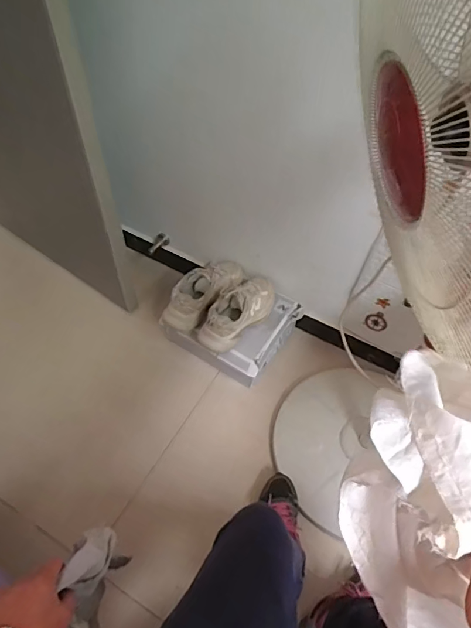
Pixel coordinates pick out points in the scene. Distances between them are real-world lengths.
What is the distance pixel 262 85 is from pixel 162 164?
0.385m

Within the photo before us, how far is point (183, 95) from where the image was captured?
119.3 centimetres

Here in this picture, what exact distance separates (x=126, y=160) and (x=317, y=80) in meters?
0.644

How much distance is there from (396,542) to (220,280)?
850 mm

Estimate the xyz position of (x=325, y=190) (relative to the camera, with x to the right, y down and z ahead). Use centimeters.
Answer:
(30.9, -42.5, 148.3)

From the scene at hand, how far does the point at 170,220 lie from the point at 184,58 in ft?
1.430

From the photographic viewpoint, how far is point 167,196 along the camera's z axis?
130.1cm

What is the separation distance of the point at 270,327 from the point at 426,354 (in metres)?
0.811

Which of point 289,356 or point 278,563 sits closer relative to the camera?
point 278,563

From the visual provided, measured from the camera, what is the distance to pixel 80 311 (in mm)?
1162

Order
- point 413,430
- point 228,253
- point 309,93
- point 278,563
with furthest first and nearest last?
point 228,253, point 309,93, point 278,563, point 413,430

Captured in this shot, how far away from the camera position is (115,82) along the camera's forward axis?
1022mm

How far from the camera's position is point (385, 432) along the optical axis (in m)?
0.280

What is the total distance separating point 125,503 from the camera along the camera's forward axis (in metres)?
0.977

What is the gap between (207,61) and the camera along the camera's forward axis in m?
1.171

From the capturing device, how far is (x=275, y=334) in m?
1.140

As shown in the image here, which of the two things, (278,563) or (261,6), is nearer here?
(278,563)

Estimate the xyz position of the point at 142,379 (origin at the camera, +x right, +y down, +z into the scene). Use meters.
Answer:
(-0.278, 0.194, 1.286)

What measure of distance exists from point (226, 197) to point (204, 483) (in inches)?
34.35

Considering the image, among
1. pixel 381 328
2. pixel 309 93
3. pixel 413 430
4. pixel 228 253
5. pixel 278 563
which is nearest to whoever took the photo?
pixel 413 430

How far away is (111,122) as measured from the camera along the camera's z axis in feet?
3.528

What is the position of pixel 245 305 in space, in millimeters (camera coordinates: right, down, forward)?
(24, -21, 1056)
